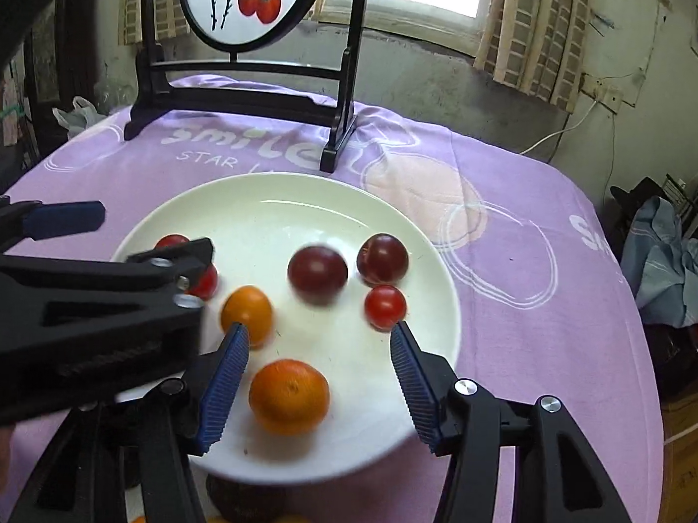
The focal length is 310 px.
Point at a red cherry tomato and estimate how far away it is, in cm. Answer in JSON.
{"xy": [386, 305], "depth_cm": 19.8}
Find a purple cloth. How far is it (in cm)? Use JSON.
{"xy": [548, 310], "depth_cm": 22.8}
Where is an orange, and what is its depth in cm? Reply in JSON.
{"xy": [289, 394], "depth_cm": 14.0}
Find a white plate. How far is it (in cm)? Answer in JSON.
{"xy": [257, 218], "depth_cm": 27.4}
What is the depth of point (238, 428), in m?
0.152
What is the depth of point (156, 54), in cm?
38.5
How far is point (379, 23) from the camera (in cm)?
75.0
